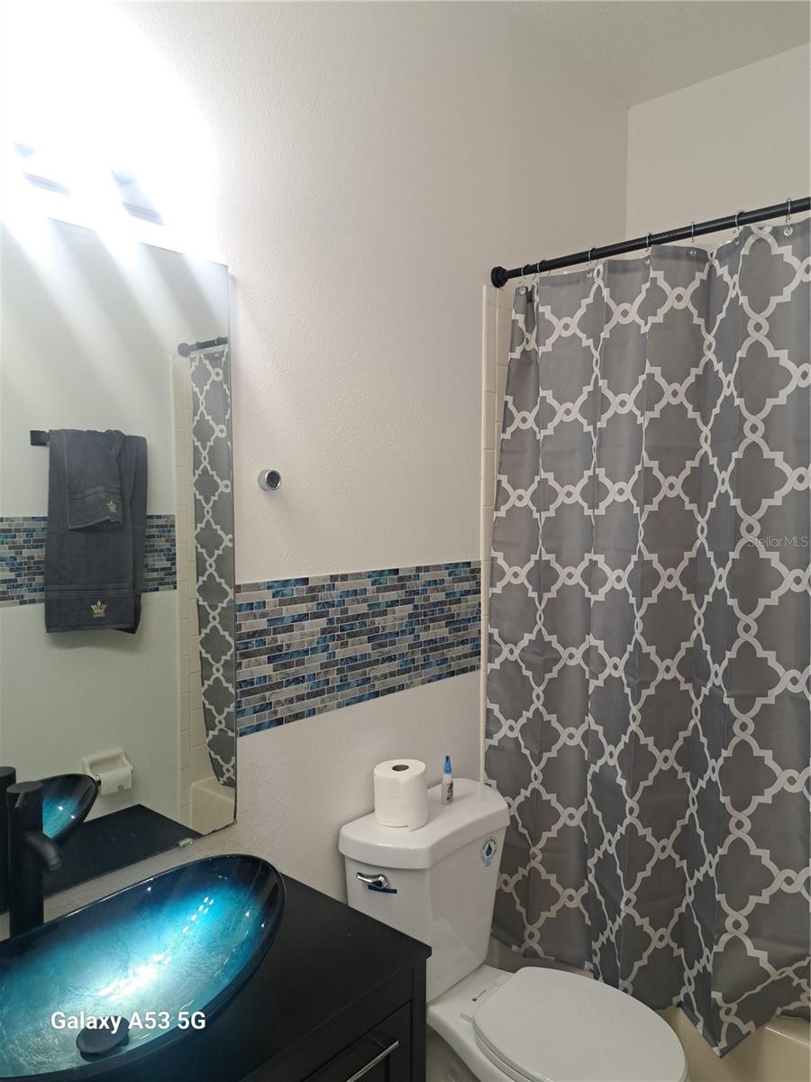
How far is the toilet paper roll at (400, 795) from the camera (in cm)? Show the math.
Opposite edges: (400, 758), (400, 828)
Actual size ≈ 15.3 cm
Apparent size = 828 - 758 = 70 px
Focal length ≈ 750 px
Depth = focal length · actual size / apparent size = 750 · 15.3 / 70 = 163.9 cm
